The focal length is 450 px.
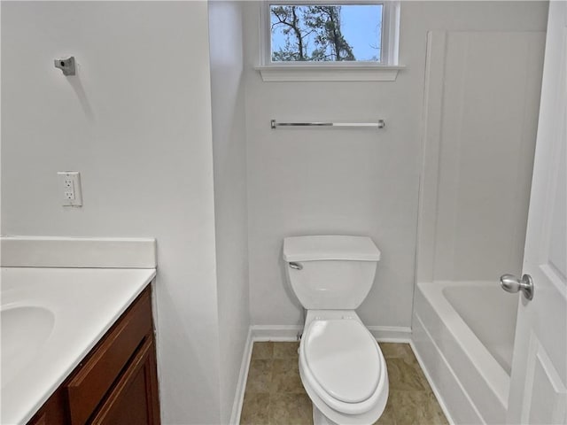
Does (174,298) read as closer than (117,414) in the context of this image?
No

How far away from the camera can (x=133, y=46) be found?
1.34 metres

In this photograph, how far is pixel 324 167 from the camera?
235 centimetres

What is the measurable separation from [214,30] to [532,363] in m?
1.31

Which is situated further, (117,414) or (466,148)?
(466,148)

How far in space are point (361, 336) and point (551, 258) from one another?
96cm

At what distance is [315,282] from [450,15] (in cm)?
146

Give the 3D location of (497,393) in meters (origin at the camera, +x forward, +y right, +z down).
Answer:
(1.58, 0.76, 0.64)

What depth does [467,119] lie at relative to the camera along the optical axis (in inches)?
89.8

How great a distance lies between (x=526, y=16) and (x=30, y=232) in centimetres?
238

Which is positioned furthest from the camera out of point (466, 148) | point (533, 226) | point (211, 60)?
point (466, 148)

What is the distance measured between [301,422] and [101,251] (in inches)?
44.5

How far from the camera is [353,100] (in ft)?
7.42

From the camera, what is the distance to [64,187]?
1431mm

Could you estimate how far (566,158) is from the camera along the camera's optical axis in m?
0.99

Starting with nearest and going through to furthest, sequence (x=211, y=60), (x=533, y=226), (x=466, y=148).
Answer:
1. (x=533, y=226)
2. (x=211, y=60)
3. (x=466, y=148)

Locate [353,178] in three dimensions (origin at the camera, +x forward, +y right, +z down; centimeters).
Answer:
(235, 37, -18)

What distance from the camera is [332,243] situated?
2.27 m

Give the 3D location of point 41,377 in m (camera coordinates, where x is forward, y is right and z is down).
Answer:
(0.88, -0.48, 0.33)

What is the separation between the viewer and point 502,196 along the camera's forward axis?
237 cm

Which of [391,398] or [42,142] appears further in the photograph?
[391,398]

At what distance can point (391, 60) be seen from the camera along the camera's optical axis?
228cm

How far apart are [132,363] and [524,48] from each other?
2.25 m
